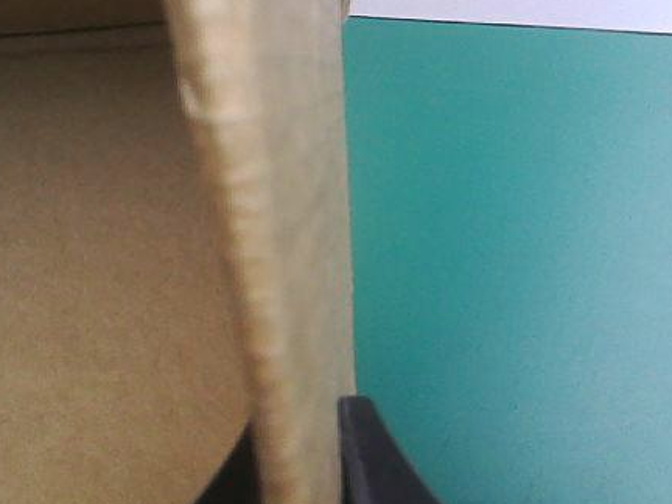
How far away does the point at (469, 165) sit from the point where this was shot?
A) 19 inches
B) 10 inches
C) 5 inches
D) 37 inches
A
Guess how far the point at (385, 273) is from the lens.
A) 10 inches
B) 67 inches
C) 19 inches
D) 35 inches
C
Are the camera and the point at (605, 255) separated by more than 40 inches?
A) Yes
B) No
B
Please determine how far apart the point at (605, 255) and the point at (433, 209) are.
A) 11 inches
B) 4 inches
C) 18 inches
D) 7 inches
B
